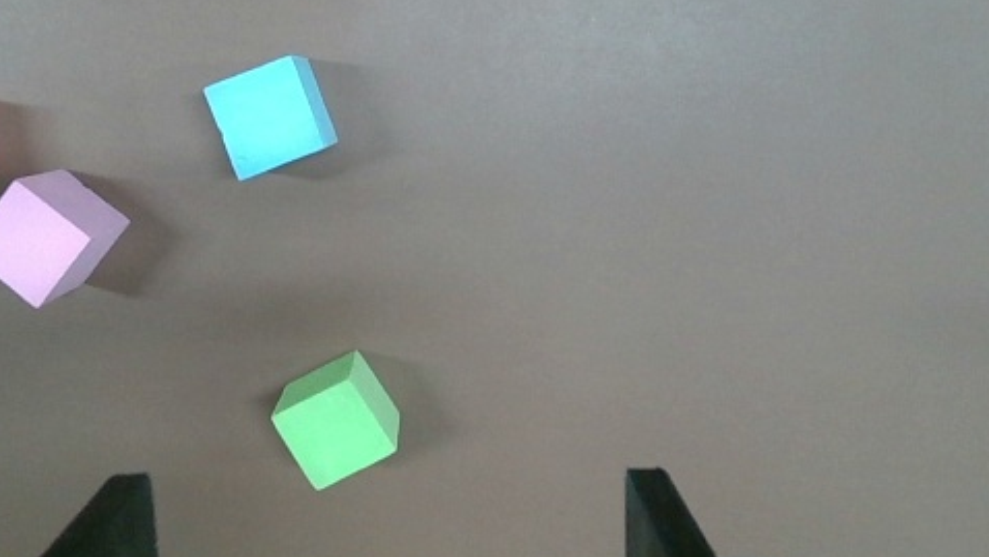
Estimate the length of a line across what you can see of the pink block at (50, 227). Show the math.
Actual span ≈ 7.8 cm
Edges: (8, 284), (82, 187)
Span in pixels = √((82 - 8)² + (284 - 187)²) = 122 px
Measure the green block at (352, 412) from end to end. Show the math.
Actual span ≈ 7.4 cm
Edges: (288, 447), (387, 394)
Span in pixels = √((387 - 288)² + (447 - 394)²) = 112 px
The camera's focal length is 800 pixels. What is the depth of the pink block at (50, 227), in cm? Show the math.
Distance = focal length · actual span / span in pixels = 800 · 7.8 / 122 = 51.1 cm
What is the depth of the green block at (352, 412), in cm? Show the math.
Distance = focal length · actual span / span in pixels = 800 · 7.4 / 112 = 52.9 cm
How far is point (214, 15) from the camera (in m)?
0.54
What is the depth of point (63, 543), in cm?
12.2
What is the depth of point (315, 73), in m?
0.55
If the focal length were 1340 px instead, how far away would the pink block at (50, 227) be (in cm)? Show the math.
Distance = focal length · actual span / span in pixels = 1340 · 7.8 / 122 = 85.7 cm
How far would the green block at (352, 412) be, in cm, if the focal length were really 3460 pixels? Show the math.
Distance = focal length · actual span / span in pixels = 3460 · 7.4 / 112 = 228.6 cm
